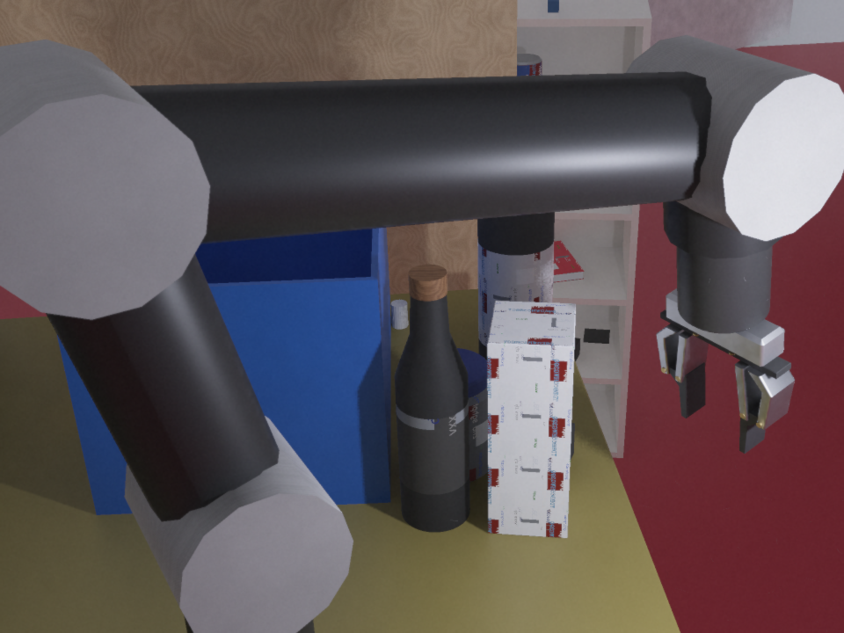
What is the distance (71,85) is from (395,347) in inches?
29.75

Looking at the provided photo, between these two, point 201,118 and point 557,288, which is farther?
point 557,288

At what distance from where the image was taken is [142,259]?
0.505m

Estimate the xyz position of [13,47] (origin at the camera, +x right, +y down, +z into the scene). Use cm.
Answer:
(-20.2, -13.3, 54.1)

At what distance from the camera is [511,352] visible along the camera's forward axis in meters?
0.841

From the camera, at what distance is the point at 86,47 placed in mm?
1470

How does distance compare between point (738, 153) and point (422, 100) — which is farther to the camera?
point (738, 153)

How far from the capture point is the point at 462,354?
0.983 meters

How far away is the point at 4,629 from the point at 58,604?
0.043 metres

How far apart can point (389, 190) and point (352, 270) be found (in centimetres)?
71.0

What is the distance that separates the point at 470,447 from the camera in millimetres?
965

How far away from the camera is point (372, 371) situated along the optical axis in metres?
0.905

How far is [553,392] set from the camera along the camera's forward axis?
85.3 centimetres

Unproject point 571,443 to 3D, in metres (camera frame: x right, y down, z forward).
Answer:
(0.138, 0.117, 1.009)

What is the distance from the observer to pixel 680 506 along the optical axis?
93.57 inches

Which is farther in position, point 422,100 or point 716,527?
point 716,527

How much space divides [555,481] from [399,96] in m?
0.421

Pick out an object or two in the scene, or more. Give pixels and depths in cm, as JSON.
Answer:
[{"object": "box", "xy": [530, 417], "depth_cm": 86.6}]
